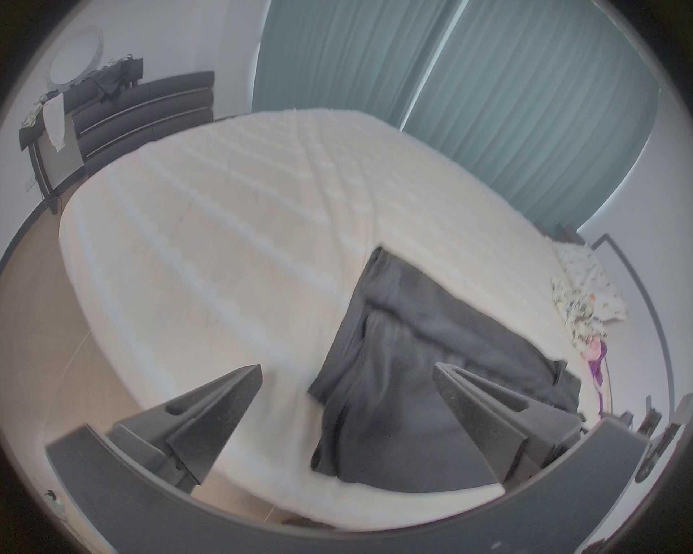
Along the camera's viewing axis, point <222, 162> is 255 millimeters out.
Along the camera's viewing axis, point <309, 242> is 212 millimeters out.
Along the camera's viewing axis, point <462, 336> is 194 millimeters out.
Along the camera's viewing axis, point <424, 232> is 305 millimeters out.
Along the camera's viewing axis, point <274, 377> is 126 millimeters out.
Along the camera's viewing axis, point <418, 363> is 151 millimeters out.
